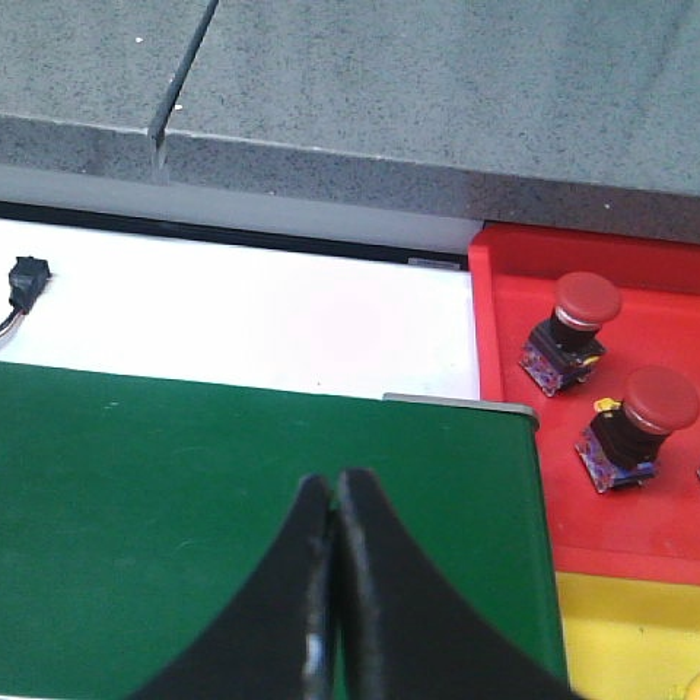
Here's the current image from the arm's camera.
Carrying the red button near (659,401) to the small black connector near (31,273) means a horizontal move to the left in the frame.
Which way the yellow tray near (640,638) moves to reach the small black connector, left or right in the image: left.
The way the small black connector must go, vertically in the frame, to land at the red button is down.
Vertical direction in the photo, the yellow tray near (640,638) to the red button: up.
